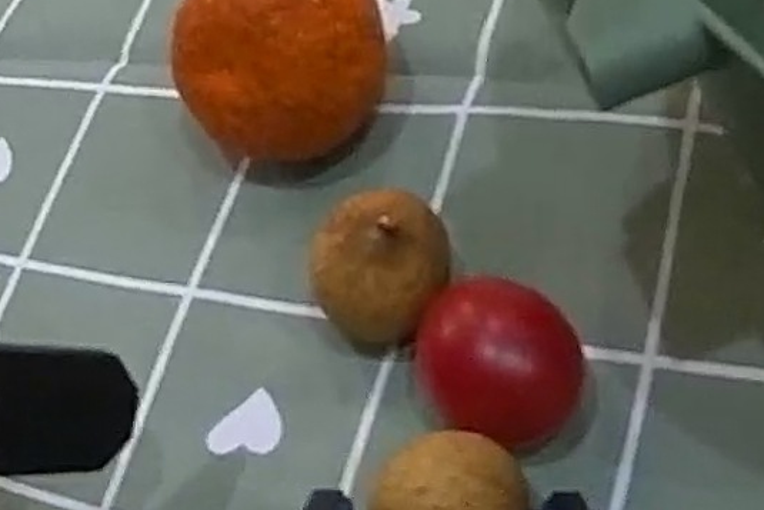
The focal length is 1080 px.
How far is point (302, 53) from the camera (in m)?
0.201
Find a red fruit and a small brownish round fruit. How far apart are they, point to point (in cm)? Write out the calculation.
Red fruit: at (499, 356), depth ≈ 17.0 cm
Small brownish round fruit: at (379, 252), depth ≈ 18.5 cm
Gap across the image ≈ 2.6 cm
Depth gap = 18.5 − 17.0 = 1.5 cm
Distance = √(gap across the image² + depth gap²) = √(2.6² + 1.5²) = 3.0 cm
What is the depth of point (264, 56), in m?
0.202
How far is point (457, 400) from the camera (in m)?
0.172
